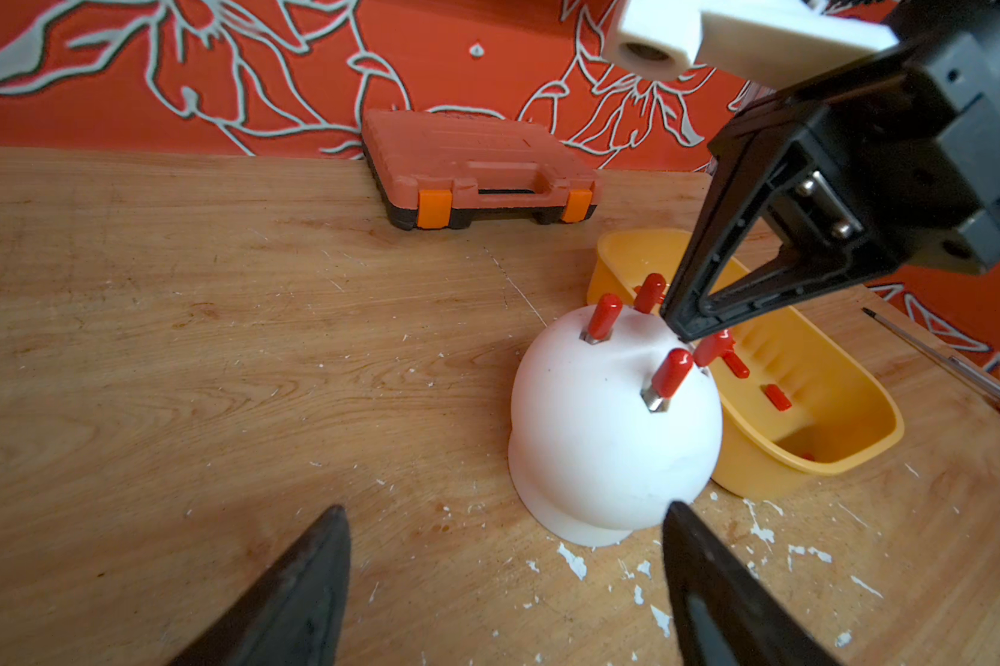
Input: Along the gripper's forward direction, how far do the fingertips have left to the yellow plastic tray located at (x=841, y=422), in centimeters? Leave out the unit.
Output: 18.6
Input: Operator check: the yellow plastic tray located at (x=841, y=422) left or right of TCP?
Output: right
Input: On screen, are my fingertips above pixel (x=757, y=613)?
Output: yes
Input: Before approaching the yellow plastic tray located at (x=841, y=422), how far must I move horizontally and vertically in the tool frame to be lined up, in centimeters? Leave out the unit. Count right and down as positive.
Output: (27.6, 14.7)
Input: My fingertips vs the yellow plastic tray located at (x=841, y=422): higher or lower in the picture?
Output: lower
